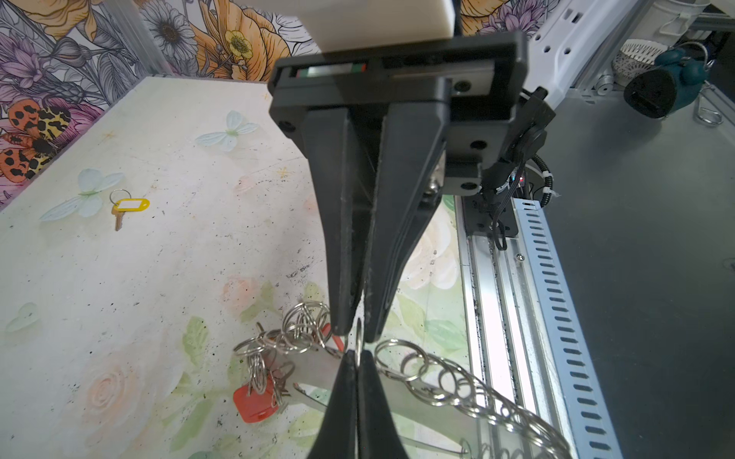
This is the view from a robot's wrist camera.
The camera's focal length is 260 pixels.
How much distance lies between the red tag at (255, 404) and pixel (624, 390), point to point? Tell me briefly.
Around 38.2 centimeters.
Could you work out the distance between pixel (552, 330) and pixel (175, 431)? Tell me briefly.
About 41.6 centimeters apart.
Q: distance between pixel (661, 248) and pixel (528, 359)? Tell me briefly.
It comes to 26.3 centimeters.
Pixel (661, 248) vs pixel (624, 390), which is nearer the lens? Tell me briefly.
pixel (624, 390)
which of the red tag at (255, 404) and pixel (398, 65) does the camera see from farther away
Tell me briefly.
I think the red tag at (255, 404).
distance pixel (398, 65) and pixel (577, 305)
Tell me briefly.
Roughly 36.8 centimeters.
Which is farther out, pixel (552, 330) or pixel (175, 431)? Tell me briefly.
Looks like pixel (552, 330).
